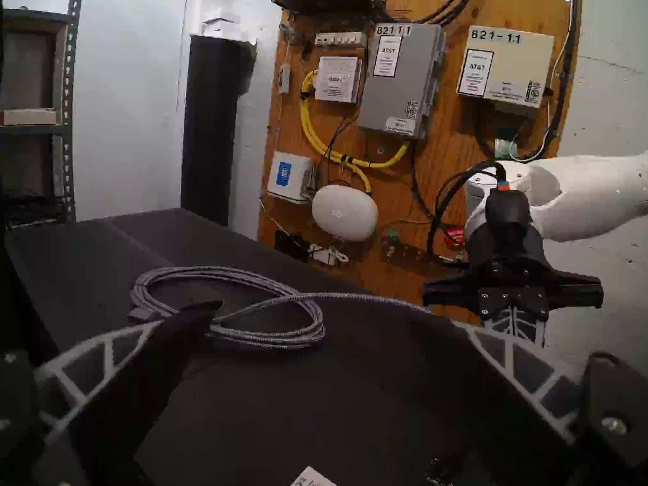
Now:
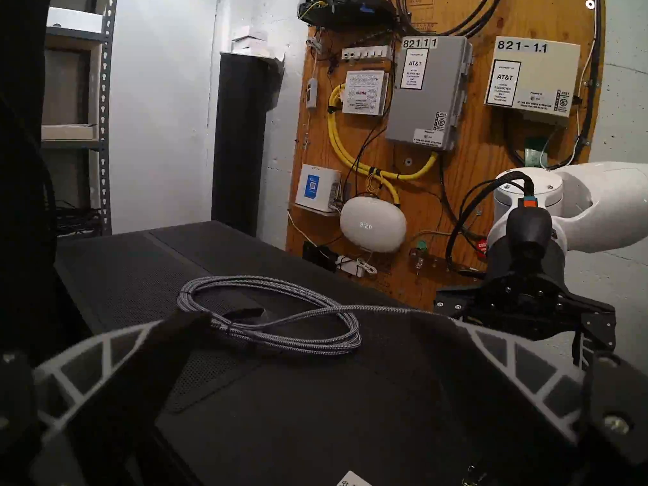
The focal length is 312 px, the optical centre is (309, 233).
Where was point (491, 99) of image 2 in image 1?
[463, 88]
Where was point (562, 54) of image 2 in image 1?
[535, 45]
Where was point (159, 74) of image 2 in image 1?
[126, 56]
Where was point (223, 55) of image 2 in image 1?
[193, 38]
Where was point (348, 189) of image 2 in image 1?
[320, 177]
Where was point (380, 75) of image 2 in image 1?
[353, 61]
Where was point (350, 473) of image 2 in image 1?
[308, 468]
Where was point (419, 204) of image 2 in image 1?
[391, 193]
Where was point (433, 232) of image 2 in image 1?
[404, 220]
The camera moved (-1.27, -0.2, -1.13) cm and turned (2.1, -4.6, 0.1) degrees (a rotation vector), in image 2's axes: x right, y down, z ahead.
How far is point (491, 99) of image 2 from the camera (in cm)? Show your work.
Match in image 1: (463, 88)
Lens distortion: too large to triangulate
Depth by eye ≈ 89.4 cm
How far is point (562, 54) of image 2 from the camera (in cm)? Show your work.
Match in image 1: (535, 45)
Lens distortion: too large to triangulate
Depth by eye ≈ 73.6 cm
